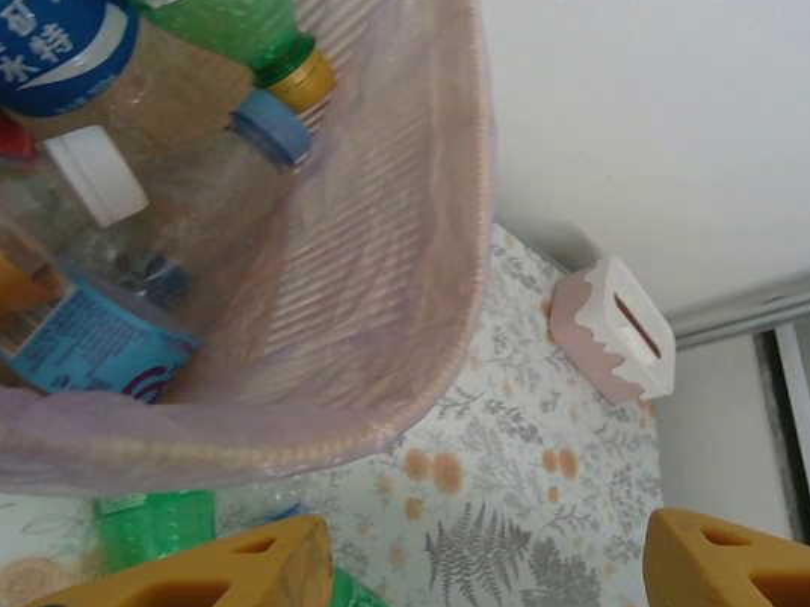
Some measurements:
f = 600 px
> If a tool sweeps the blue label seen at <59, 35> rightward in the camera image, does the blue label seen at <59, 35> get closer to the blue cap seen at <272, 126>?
yes
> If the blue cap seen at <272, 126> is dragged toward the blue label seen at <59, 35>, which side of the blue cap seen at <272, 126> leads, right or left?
left
